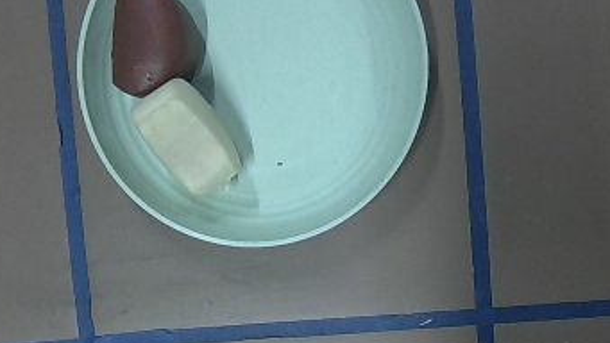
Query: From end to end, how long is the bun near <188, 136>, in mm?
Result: I'd put the bun near <188, 136> at 64 mm.
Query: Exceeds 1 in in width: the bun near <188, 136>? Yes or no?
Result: yes
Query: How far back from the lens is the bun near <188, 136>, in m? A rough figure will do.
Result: Its depth is about 0.45 m.
